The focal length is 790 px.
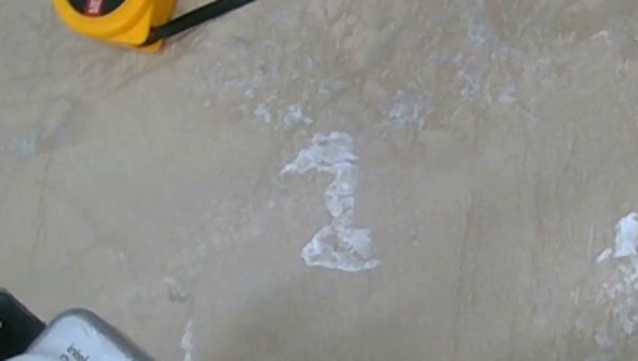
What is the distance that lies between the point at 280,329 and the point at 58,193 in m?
0.13

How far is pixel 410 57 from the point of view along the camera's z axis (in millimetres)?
320

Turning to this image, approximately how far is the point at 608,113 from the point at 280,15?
5.73 inches

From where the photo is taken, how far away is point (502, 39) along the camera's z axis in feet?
1.00

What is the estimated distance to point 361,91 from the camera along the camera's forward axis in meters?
0.33

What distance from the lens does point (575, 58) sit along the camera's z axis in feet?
0.96

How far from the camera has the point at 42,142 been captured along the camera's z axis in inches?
15.44

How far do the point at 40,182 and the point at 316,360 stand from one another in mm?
164

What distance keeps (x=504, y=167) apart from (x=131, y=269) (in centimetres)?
17.2

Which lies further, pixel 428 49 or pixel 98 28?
pixel 98 28

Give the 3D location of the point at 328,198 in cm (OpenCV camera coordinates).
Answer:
(0.5, 0.8, 32.6)

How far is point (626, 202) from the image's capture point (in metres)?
0.28

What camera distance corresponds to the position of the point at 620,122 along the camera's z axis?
11.09 inches

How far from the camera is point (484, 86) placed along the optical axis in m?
0.31

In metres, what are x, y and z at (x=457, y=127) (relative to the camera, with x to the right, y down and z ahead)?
(0.055, -0.020, 0.307)

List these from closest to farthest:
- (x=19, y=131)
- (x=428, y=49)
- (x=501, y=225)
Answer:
(x=501, y=225)
(x=428, y=49)
(x=19, y=131)

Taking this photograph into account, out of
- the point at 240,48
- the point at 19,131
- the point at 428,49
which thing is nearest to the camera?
the point at 428,49

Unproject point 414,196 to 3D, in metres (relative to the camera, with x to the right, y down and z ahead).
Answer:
(0.038, 0.007, 0.311)

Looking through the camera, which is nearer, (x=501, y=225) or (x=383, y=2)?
(x=501, y=225)

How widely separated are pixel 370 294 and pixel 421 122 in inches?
2.81

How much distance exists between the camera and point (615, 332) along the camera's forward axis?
0.27 meters

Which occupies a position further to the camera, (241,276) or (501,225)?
(241,276)

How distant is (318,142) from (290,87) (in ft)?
0.09
